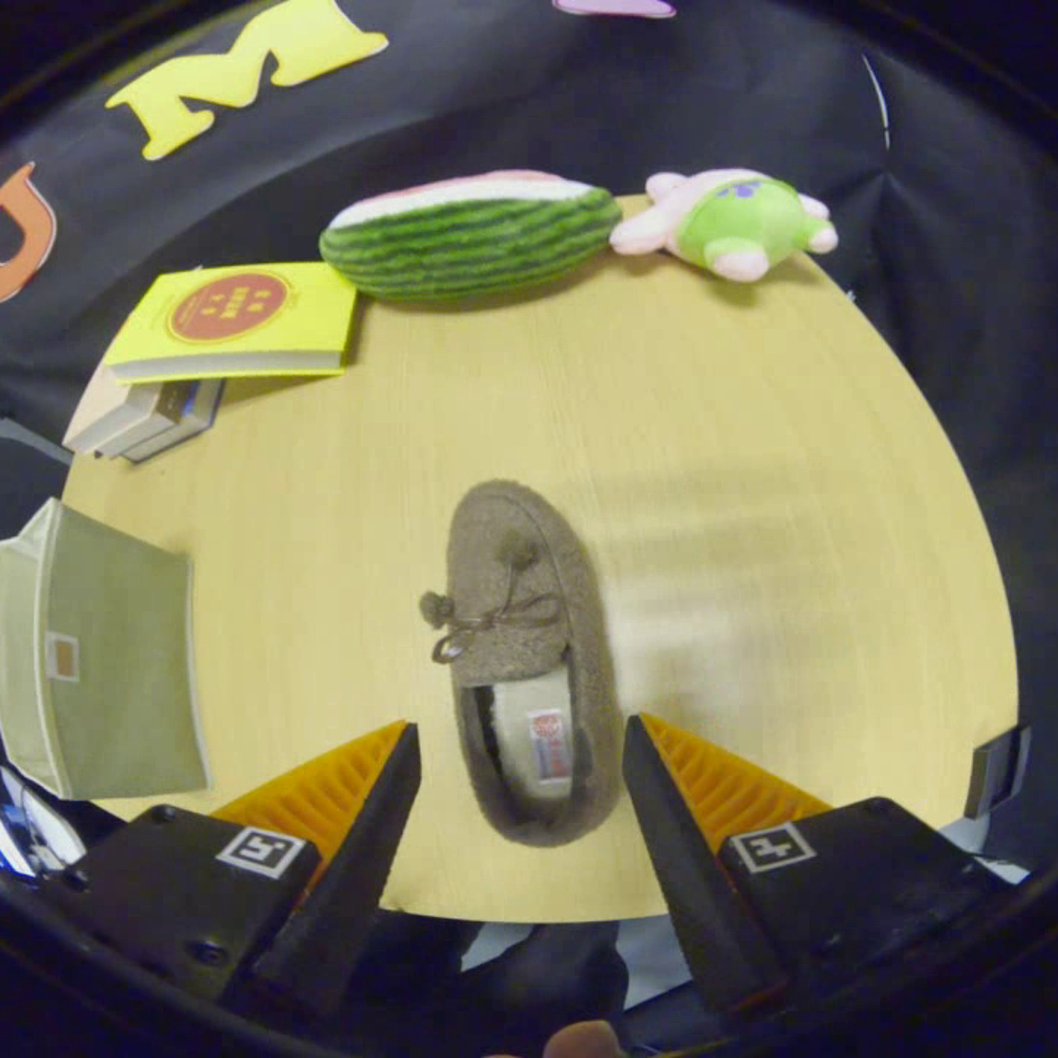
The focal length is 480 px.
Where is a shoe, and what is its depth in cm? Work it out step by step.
Position in the image: (520, 644)
Edge pixels: (452, 678), (606, 645)
Span in pixels = √((606 − 452)² + (678 − 645)²) = 157 px
Actual span ≈ 8.0 cm
Distance = focal length × actual span ÷ span in pixels = 480 × 8.0 ÷ 157 = 24.5 cm
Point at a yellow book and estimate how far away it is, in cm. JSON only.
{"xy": [240, 321], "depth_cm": 38.5}
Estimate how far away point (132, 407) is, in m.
0.369
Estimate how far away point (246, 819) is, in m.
0.074
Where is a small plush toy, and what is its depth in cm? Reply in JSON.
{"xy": [729, 218], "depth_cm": 26.7}
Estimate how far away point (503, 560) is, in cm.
25.0
